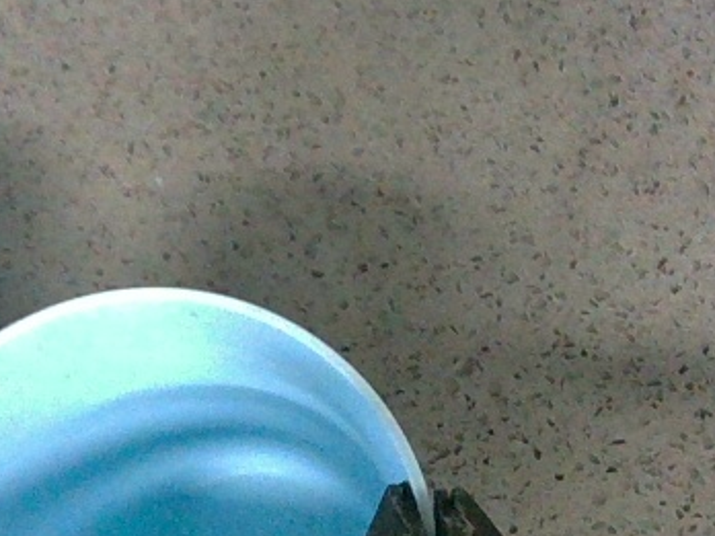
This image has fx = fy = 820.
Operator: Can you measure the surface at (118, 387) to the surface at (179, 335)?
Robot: 2.1 centimeters.
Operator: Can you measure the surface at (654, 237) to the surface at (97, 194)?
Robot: 14.1 centimeters.
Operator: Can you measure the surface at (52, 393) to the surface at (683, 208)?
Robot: 14.7 centimeters.
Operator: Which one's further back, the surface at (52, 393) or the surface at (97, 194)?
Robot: The surface at (97, 194).
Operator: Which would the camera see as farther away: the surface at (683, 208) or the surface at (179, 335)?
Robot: The surface at (683, 208).
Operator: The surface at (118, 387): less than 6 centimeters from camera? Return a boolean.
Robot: False
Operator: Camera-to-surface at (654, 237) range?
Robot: 19.4 centimeters.
